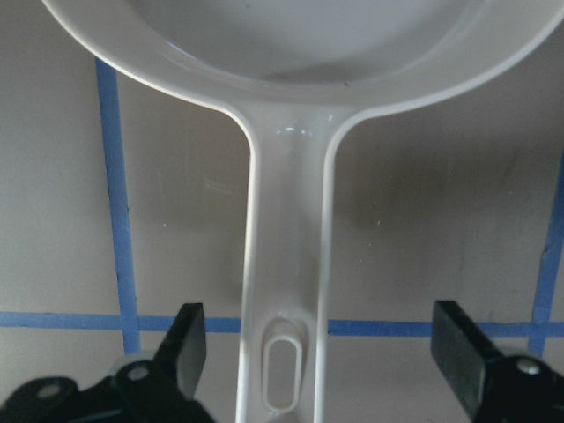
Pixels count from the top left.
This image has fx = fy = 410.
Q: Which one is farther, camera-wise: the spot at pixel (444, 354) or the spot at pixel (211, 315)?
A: Probably the spot at pixel (211, 315).
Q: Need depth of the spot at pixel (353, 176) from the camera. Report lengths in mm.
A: The spot at pixel (353, 176) sits about 215 mm away.
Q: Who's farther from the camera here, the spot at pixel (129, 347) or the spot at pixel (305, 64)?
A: The spot at pixel (129, 347) is further away.
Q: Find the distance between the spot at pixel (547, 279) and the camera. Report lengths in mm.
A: Somewhere near 229 mm.
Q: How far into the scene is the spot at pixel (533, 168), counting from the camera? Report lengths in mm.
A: It's about 213 mm away.
